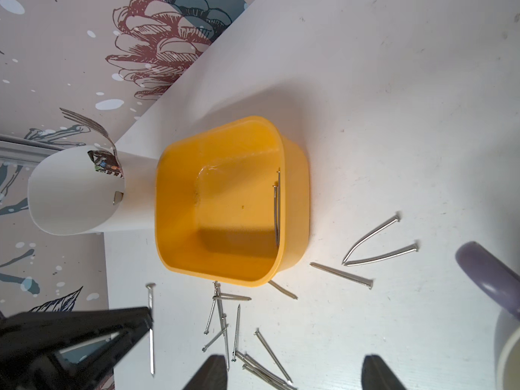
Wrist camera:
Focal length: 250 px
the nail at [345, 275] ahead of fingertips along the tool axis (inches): 6.1
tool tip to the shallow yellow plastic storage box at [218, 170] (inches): 13.3
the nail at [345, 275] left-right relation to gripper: right
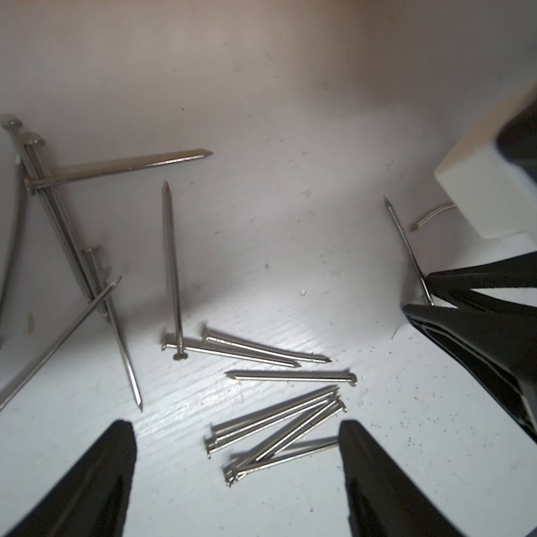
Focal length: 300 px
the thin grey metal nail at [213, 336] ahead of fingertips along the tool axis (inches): 2.0
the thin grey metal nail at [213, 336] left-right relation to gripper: left
